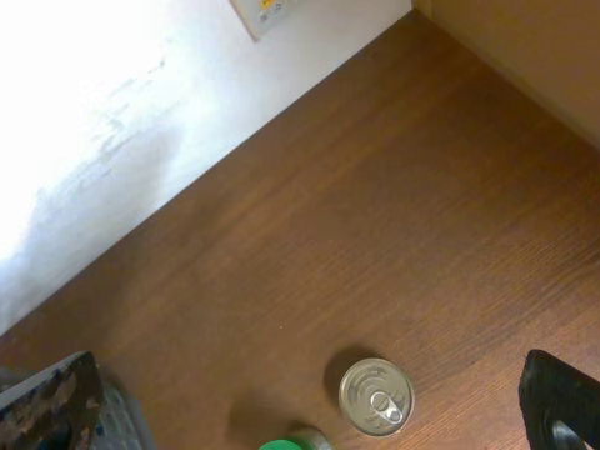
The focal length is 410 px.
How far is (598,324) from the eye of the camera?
39.2 cm

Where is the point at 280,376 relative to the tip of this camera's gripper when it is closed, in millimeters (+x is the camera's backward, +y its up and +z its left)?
(-384, -144, 25)

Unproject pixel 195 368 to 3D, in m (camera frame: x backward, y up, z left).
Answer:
(-0.517, -0.181, 0.131)

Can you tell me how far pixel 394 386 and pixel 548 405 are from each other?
35.2cm

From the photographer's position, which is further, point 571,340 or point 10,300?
point 10,300

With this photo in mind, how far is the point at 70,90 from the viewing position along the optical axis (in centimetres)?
41.2

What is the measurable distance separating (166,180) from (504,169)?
1.460 ft

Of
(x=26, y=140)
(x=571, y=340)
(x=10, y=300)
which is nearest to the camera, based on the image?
(x=571, y=340)

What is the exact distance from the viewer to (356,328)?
18.43 inches

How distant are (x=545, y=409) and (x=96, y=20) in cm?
44.3

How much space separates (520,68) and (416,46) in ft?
0.481

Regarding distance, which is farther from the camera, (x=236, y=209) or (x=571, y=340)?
(x=236, y=209)

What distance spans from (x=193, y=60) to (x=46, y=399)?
449 millimetres

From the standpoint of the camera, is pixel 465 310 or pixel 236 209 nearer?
pixel 465 310

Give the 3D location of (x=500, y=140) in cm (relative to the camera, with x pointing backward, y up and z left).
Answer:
(-48.3, 10.3, -24.5)

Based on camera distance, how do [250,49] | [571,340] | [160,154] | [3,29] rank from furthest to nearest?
1. [160,154]
2. [250,49]
3. [571,340]
4. [3,29]

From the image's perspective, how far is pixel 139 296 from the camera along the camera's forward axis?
0.579 m

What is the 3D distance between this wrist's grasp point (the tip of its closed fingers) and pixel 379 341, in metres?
0.383

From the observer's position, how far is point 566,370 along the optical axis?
0.078 meters

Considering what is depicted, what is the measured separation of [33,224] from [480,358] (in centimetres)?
54.7

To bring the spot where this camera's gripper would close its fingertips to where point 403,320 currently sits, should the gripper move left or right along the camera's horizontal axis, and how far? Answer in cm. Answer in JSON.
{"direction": "right", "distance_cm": 11.4}

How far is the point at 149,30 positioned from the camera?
410 mm

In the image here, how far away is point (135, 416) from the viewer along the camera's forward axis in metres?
0.509

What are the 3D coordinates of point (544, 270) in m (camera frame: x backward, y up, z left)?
(-0.423, -0.049, -0.262)

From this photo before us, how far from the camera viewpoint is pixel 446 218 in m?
0.475

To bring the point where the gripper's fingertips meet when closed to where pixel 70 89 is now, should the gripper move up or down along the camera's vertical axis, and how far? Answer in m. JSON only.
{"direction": "up", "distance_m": 0.171}

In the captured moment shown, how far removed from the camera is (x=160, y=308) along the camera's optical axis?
561 mm
